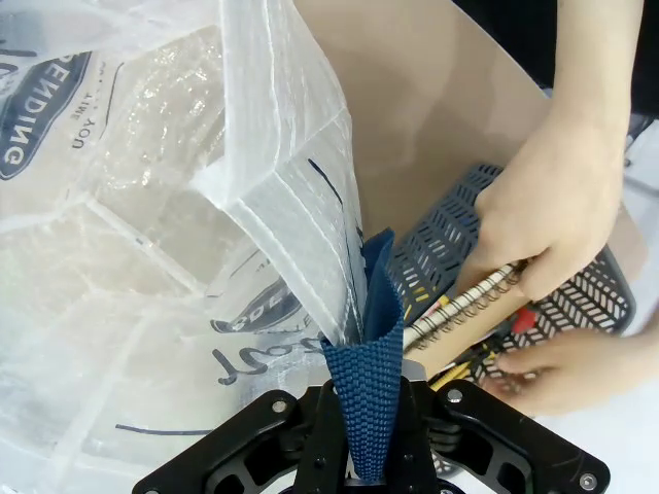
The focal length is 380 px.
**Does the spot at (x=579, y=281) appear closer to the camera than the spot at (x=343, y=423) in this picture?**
no

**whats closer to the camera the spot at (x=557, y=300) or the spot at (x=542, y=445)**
the spot at (x=542, y=445)

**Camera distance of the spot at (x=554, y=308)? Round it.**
about 36 cm

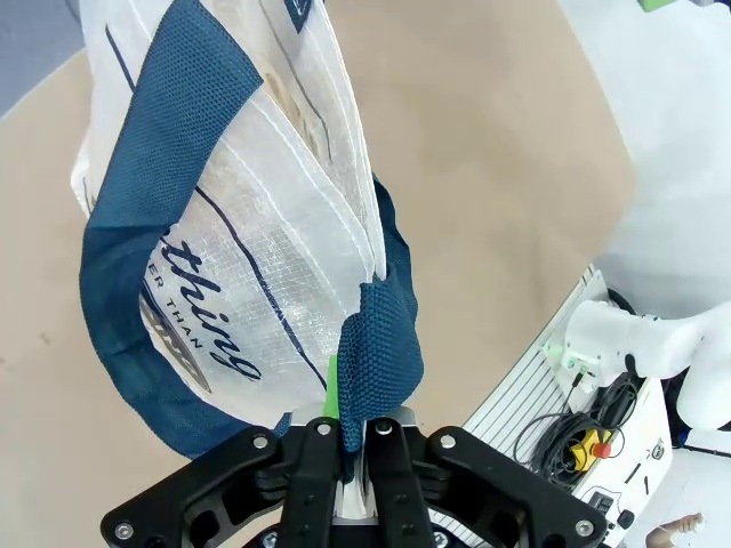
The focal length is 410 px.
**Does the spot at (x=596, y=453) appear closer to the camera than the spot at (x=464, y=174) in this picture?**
no

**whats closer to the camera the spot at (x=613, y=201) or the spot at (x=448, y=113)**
the spot at (x=448, y=113)

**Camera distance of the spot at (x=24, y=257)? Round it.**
about 27 cm

